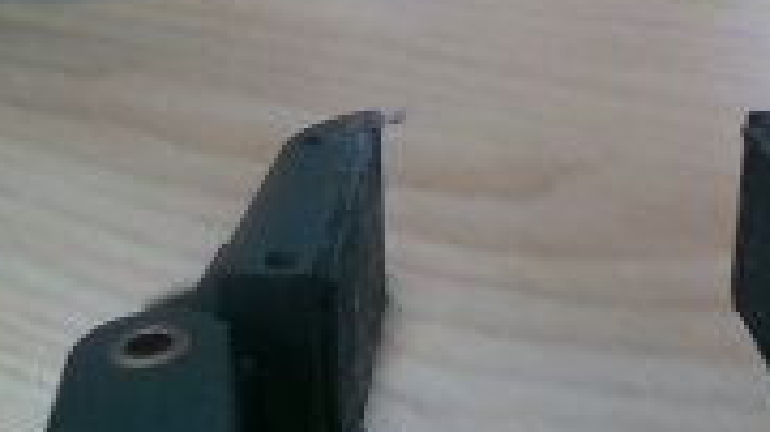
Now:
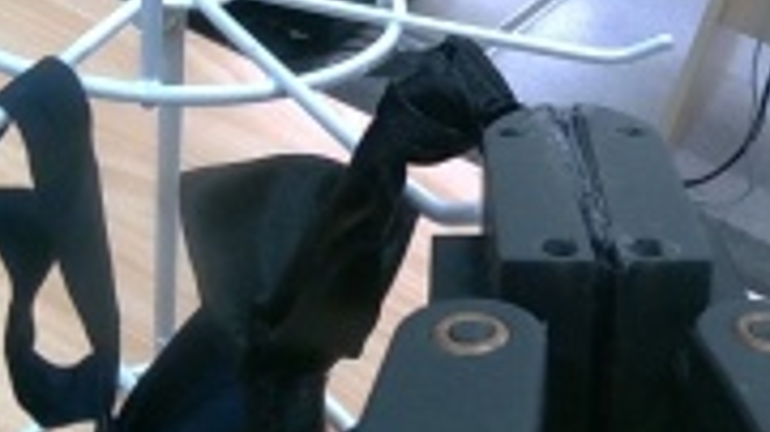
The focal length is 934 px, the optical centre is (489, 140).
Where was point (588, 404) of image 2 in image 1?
on the gripper
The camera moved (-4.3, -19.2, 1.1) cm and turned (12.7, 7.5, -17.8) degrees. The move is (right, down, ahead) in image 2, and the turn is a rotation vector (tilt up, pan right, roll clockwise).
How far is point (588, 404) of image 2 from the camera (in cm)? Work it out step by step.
In image 1: it moves with the camera, so can't triangulate
Depth ≈ 8.3 cm
